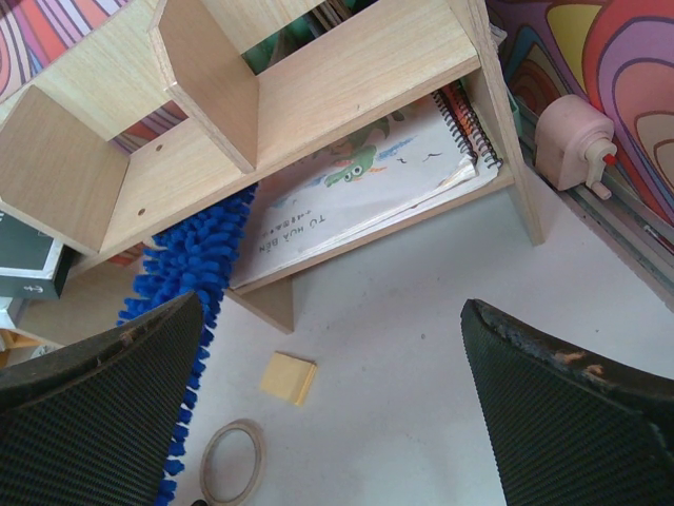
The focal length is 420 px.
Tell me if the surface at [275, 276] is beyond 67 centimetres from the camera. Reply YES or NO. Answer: NO
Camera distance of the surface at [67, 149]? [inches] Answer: 16.0 inches
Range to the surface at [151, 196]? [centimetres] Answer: 40.3 centimetres
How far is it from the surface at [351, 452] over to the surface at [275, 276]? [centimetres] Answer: 20.1 centimetres
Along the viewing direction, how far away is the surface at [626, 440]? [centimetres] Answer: 6.7 centimetres
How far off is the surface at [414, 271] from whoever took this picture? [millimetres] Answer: 512 millimetres
